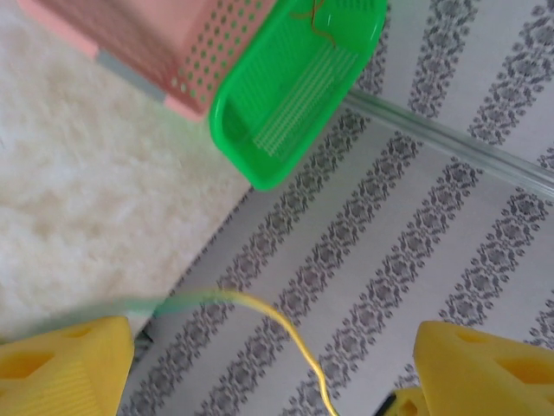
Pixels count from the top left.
- the pink basket @ (176, 48) up/down from approach axis (gripper frame) (mm; use signs: + is down): -69
- sideways move to the pink basket @ (176, 48) (mm; count right as positive): -115
- the pink basket @ (176, 48) distance along gripper axis (mm): 371
